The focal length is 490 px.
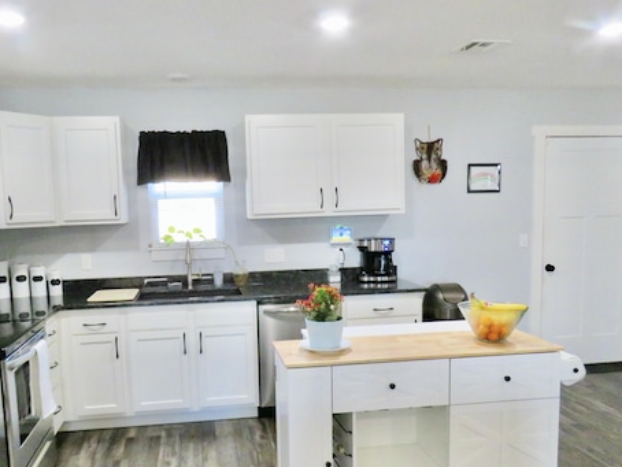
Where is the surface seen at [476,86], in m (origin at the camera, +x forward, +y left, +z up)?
(4.28, -1.34, 1.20)

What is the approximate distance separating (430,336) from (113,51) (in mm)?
2385

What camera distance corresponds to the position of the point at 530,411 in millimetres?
2078

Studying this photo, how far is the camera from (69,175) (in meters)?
3.42

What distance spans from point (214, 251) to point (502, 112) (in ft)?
8.83

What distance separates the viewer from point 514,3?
2512 mm

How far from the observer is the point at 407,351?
2.05 metres

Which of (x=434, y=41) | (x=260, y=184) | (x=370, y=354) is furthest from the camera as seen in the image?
(x=260, y=184)

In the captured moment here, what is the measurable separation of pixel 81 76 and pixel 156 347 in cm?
194

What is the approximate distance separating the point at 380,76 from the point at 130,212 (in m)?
2.16

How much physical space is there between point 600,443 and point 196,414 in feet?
8.68

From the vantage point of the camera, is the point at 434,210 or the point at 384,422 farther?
the point at 434,210

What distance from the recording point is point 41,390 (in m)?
2.49

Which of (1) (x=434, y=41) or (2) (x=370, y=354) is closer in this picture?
(2) (x=370, y=354)

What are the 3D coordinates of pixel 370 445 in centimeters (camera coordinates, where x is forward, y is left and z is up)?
(218, -26, -95)

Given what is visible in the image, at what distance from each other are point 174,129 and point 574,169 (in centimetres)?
342

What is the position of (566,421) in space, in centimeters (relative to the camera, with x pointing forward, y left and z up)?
(347, -174, -129)

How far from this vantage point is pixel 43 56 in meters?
2.91

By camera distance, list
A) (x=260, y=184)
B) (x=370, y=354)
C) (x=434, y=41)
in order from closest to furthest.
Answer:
(x=370, y=354) < (x=434, y=41) < (x=260, y=184)

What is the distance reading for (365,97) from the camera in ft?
13.6

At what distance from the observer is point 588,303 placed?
15.1 feet

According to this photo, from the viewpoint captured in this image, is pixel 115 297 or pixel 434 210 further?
pixel 434 210

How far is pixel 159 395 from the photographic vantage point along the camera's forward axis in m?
3.30
